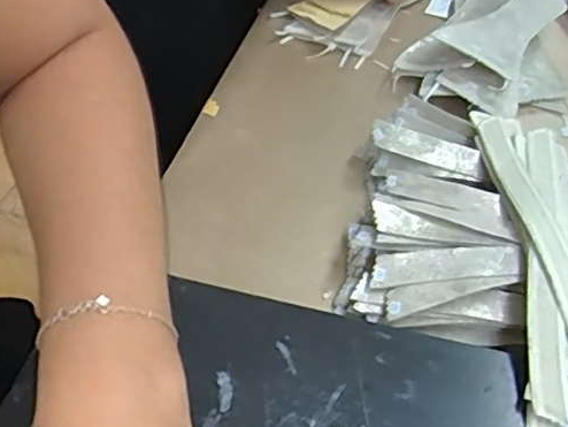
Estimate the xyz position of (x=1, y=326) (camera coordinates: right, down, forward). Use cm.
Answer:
(-16.6, 6.6, 41.0)

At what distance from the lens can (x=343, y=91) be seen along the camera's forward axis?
0.52 m

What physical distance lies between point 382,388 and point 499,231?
0.12 meters

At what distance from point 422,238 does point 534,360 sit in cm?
8.8

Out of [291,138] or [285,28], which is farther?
[285,28]

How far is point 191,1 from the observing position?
1.870 feet

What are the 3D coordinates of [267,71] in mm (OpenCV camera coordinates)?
(-13, -114, 535)

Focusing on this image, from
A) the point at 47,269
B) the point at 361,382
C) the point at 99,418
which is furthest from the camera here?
the point at 361,382

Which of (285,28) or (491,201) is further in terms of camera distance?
(285,28)

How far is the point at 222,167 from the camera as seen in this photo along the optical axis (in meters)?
0.45

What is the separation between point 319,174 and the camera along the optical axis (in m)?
0.46

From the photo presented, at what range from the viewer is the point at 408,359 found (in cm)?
34.4

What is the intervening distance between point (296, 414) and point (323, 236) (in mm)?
129

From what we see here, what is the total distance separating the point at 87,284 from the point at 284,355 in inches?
4.90

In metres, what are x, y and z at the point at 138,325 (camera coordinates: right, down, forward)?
(-0.053, 0.041, 0.253)

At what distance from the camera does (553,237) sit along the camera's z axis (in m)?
0.36

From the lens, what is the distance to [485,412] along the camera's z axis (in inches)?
12.93

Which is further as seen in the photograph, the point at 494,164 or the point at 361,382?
the point at 494,164

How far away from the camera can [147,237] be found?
0.932ft

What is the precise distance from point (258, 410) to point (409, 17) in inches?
15.99

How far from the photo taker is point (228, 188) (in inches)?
17.38

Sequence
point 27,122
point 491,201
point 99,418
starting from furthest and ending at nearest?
point 491,201
point 27,122
point 99,418

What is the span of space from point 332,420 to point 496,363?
92 millimetres
